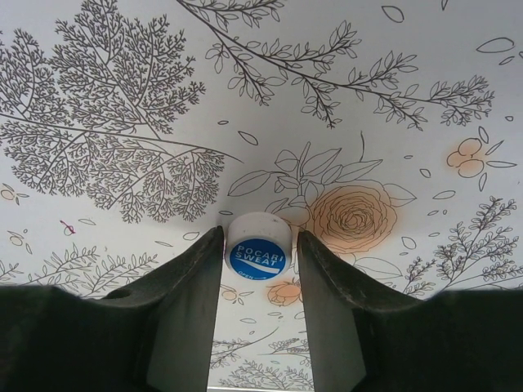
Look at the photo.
sensor-to-white cap distance - 5.3 in
